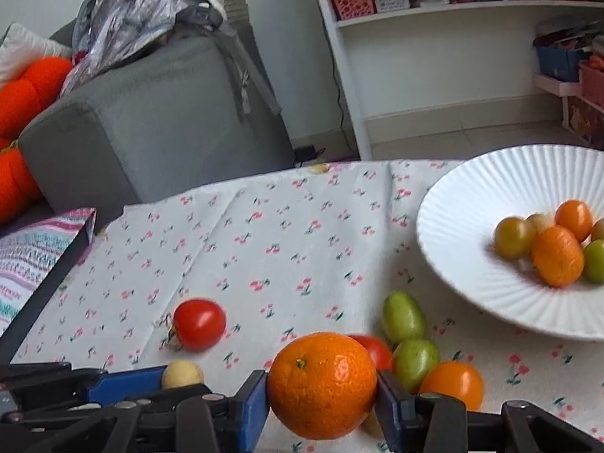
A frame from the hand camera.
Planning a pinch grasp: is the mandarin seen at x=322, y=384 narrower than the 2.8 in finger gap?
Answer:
yes
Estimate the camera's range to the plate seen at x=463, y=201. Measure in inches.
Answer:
11 in
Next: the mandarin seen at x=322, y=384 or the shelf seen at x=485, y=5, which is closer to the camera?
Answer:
the mandarin
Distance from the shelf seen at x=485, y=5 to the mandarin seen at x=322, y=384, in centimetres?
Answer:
113 cm
